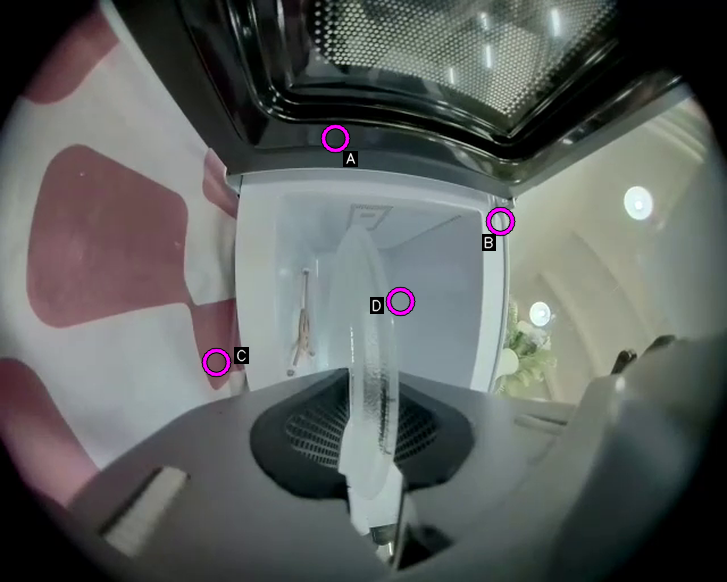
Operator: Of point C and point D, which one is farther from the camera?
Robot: point D
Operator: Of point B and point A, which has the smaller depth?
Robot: point A
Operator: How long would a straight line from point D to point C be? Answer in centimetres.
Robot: 32.0
